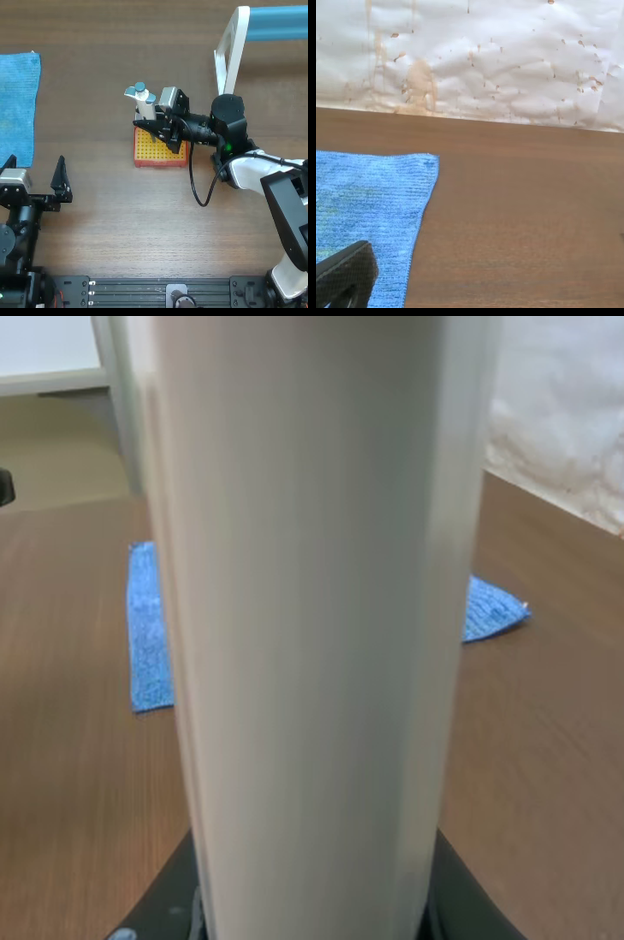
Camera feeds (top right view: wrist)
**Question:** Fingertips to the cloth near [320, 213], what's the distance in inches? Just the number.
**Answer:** 12.3

